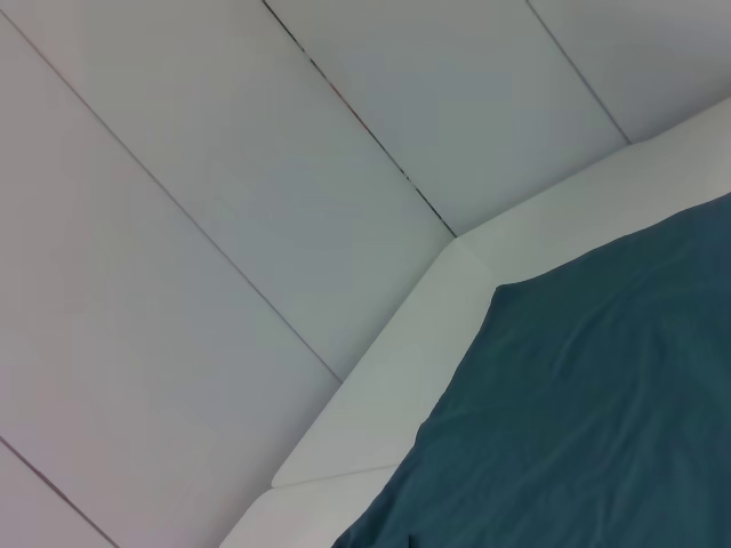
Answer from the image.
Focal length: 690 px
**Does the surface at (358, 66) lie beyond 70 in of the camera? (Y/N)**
N

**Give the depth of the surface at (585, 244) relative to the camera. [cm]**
That's 81.9 cm.

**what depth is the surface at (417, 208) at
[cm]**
Depth: 126.9 cm.

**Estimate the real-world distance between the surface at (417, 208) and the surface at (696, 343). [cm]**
They're about 79.0 cm apart.

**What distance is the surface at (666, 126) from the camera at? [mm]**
Maybe 941 mm.

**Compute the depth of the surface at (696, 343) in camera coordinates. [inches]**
20.3 in from the camera.

